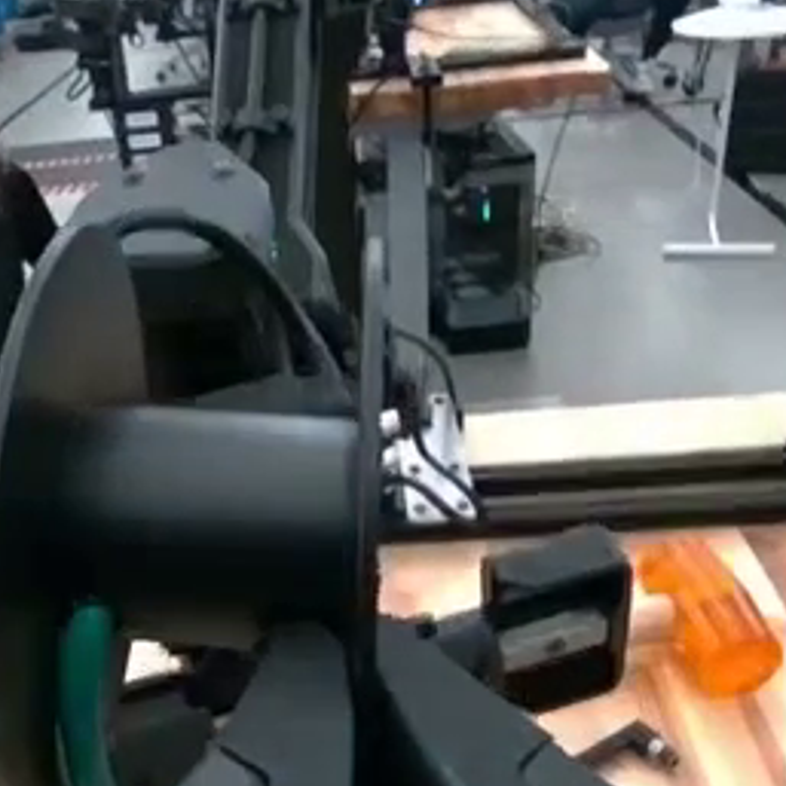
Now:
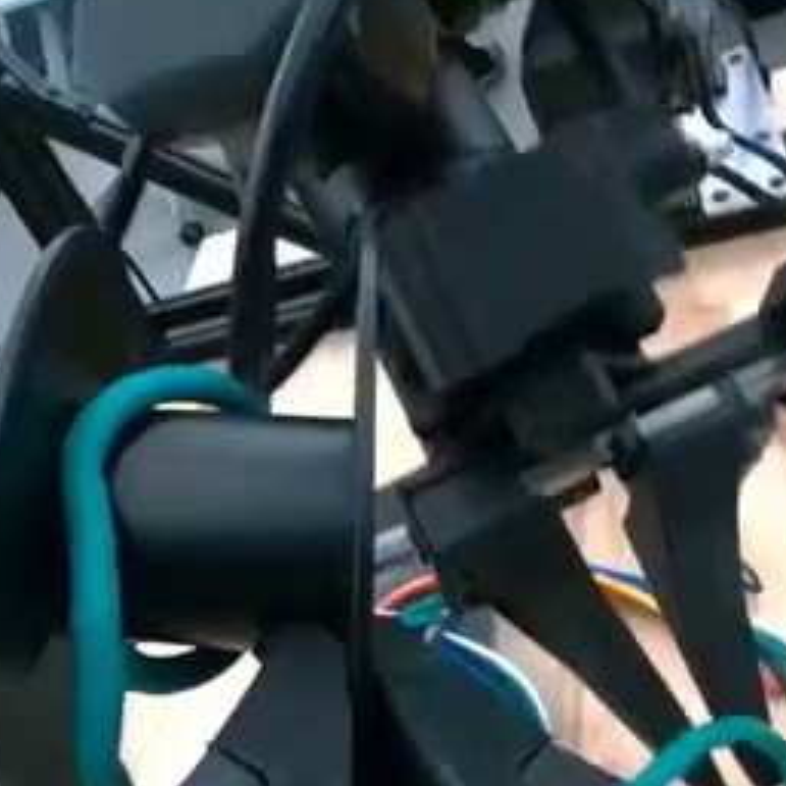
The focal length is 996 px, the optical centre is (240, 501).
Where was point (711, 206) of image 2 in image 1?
[412, 514]
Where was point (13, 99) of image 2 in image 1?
out of view
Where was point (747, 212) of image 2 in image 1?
[439, 525]
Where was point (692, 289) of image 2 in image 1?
[393, 578]
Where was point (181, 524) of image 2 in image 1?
moved
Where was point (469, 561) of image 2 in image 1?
hidden
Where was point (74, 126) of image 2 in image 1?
out of view
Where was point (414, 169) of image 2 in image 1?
hidden
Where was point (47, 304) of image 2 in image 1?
moved
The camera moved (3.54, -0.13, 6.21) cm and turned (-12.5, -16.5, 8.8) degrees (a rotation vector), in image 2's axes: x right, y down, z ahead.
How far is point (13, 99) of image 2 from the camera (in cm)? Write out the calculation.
In image 1: out of view, so can't triangulate
Depth ≈ 61.3 cm
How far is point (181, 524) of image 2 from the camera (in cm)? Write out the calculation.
In image 1: it moved, so can't triangulate
Depth ≈ 11.6 cm
